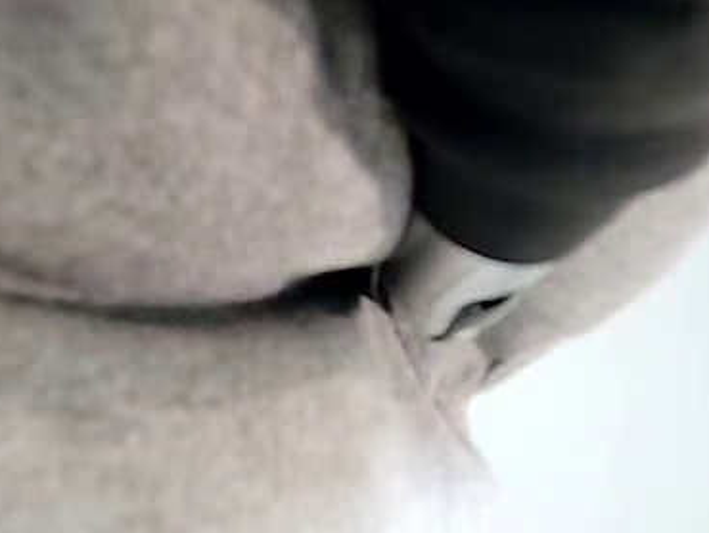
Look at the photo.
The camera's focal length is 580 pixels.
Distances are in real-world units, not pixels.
Find the distance between the spot at pixel 158,426 and the spot at pixel 115,158. Tell me briefly.
Best guess: 0.034 m.
Would you say the spot at pixel 171,115 or the spot at pixel 562,254 is farther from the camera? Answer in a sentence.
The more distant is the spot at pixel 562,254.
Estimate the distance from the camera to the spot at pixel 529,353. Tell me briefly.
0.124 m, roughly.
If I'm looking through this camera, how far away is the spot at pixel 115,158? Tell me briefly.
Estimated at 0.062 m.
I need to know: is the spot at pixel 158,426 over 0.2 m from the camera? (Y/N)
N.
Camera-to-spot at pixel 37,140 range? Tell me briefly.
Close to 0.057 m.
How far does the spot at pixel 217,202 lie from the point of view of this shot? Answer in a sentence.
The depth is 0.066 m.
